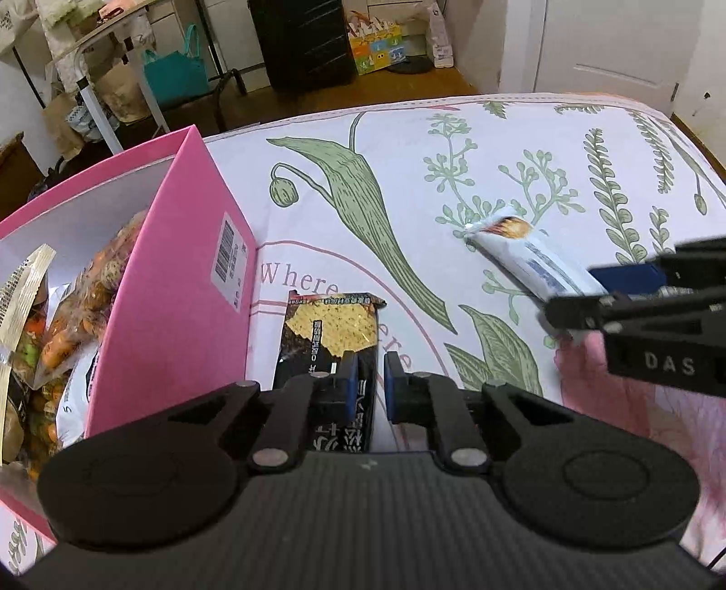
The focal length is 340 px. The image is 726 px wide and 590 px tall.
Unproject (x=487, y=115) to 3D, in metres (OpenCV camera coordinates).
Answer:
(0.126, -0.174, 0.311)

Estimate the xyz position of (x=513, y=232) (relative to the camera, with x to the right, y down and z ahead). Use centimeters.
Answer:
(9.0, -3.0, 19.3)

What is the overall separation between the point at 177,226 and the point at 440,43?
161.4 centimetres

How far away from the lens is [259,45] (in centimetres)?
107.7

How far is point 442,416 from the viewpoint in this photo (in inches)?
3.06

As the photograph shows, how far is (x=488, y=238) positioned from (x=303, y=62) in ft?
4.410

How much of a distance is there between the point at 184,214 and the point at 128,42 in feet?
3.785

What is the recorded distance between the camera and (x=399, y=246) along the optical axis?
0.225 m

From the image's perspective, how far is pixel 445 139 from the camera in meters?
0.288

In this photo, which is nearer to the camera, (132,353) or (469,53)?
(132,353)

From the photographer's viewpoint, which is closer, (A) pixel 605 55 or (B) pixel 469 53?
(A) pixel 605 55

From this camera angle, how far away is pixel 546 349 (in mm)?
171

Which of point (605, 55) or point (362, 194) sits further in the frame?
point (605, 55)

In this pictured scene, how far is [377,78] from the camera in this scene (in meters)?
1.318

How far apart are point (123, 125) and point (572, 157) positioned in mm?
1616

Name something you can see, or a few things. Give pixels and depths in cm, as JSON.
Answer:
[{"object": "teal bag", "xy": [175, 75], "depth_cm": 98.6}, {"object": "barcode label", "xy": [229, 259], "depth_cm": 19.0}, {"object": "black cracker packet", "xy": [334, 327], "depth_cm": 18.8}, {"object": "pink box", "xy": [182, 282], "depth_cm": 13.6}, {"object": "bed sheet", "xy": [522, 136], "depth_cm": 28.2}]

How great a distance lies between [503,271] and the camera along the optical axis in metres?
0.205

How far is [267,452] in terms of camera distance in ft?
0.203
